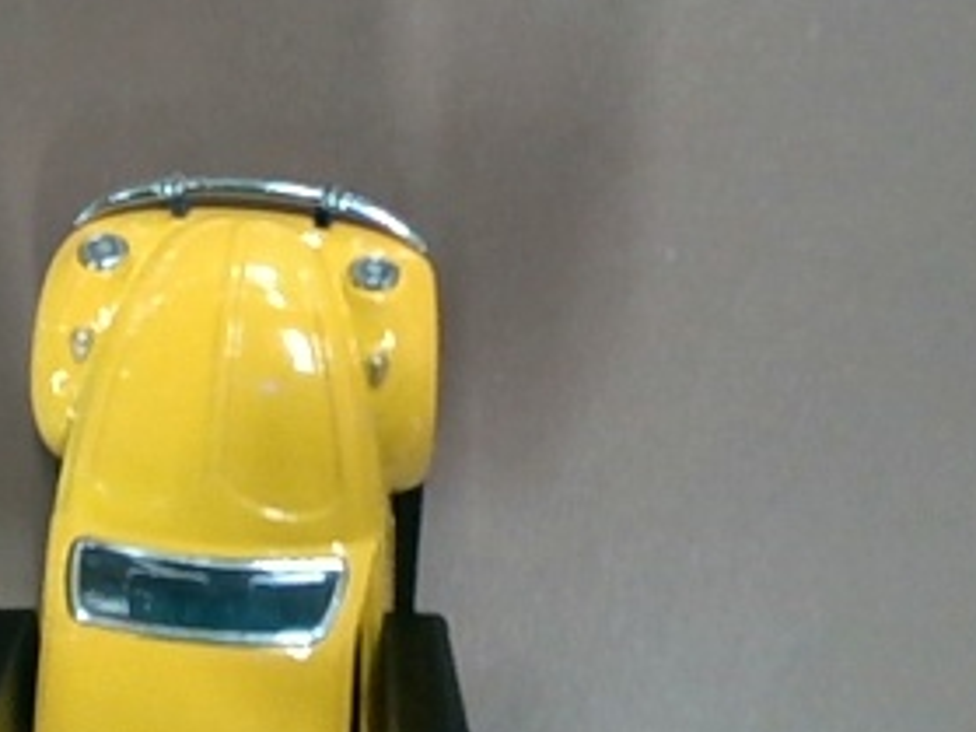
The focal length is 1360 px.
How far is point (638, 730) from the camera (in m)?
0.179
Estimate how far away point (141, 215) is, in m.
0.156
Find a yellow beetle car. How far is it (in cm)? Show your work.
Location: (222, 614)
Edge pixels: (42, 602), (384, 610)
Span in pixels = sqrt((384 - 42)^2 + (610 - 602)^2) = 342 px
Actual span ≈ 3.6 cm
Distance = focal length * actual span / span in pixels = 1360 * 3.6 / 342 = 14.3 cm
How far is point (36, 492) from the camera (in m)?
0.178
